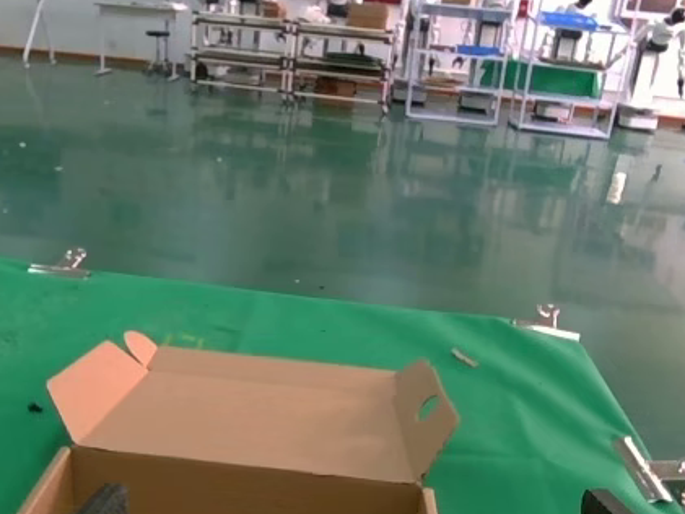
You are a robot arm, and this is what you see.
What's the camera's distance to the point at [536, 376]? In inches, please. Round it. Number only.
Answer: 26
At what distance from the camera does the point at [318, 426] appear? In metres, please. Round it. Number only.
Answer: 0.50
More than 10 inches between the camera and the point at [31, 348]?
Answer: Yes
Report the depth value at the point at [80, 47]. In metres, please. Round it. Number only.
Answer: 5.77
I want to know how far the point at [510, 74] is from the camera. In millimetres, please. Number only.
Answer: 5159
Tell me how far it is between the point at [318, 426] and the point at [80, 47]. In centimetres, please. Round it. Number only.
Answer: 617
